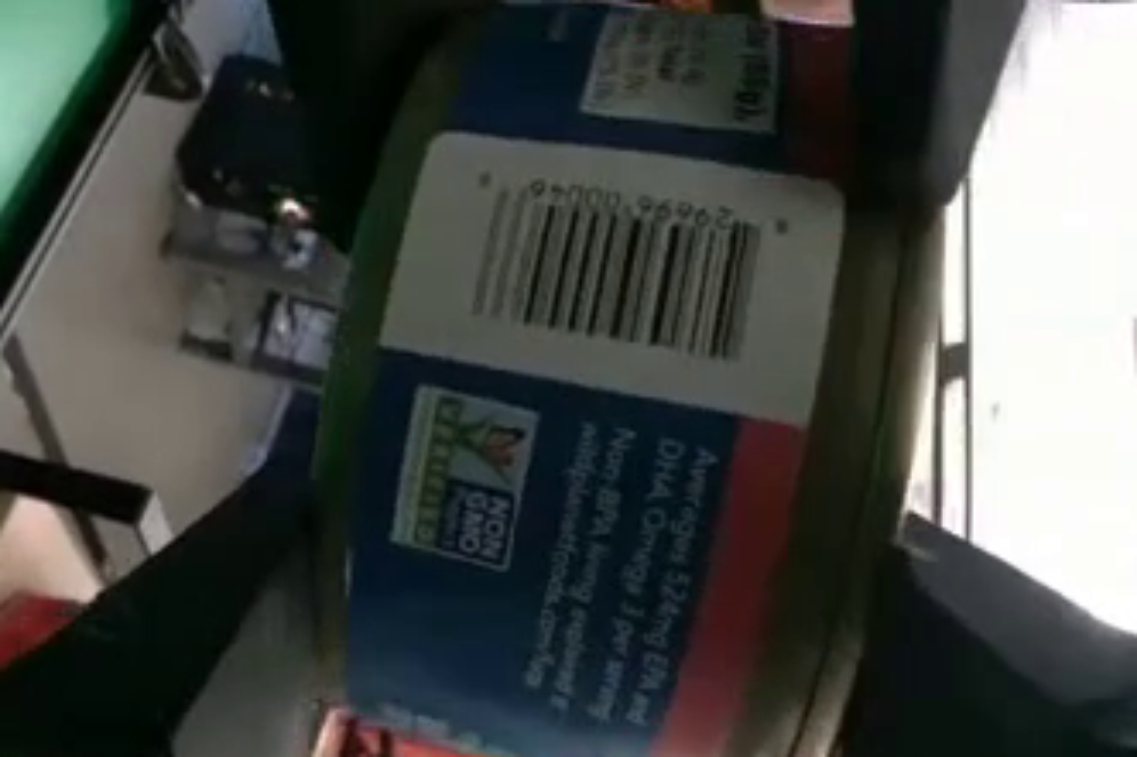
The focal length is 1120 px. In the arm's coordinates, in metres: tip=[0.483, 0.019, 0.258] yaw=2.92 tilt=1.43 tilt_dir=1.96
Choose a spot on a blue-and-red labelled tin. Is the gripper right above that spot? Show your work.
Blue-and-red labelled tin: at (577, 399)
Going straight down, the gripper lands: left of the picture
Gap right in the picture ≈ 0.006 m
Gap up in the picture ≈ 0.025 m
Picture right, in the arm's axes = (cos(yaw), sin(yaw)) = (cos(2.92), sin(2.92)) = (-0.976, 0.220)
Picture up, in the arm's axes = (-sin(yaw), cos(yaw)) = (-0.220, -0.976)
Move = gap right × picture right + gap up × picture up = 0.006 × (-0.976, 0.220) + 0.025 × (-0.220, -0.976) = (-0.011, -0.023) m
Target = tip + move = (0.483, 0.019) + (-0.011, -0.023) = (0.472, -0.004) m
Length of the move = √((-0.011)² + (-0.023)²) = 0.025 m
Lined up (within 0.02 m)? 0.025 ≥ 0.02, so no
